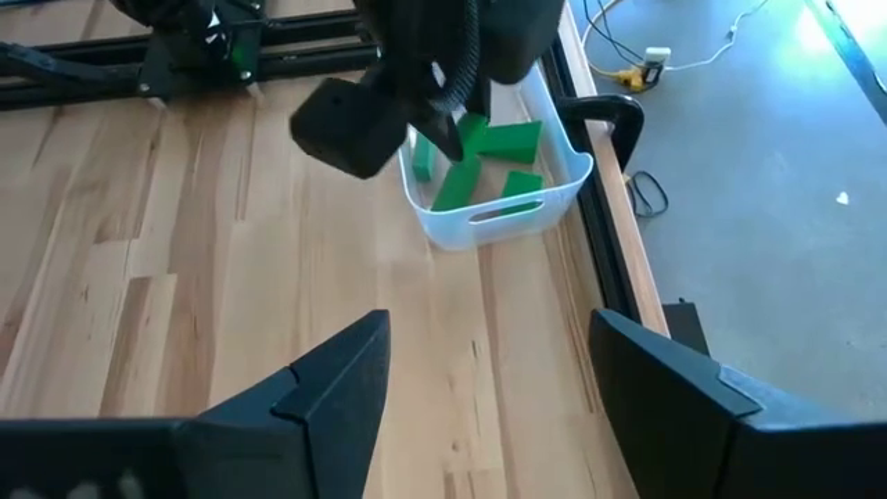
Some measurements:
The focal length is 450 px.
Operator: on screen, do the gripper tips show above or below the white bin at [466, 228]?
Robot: below
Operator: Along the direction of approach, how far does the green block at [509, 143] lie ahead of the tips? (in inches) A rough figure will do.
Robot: 13 inches
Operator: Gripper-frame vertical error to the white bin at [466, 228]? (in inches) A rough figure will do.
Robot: down by 2 inches
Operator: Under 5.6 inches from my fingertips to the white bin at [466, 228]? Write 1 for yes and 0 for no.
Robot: 0
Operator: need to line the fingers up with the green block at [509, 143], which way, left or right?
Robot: right
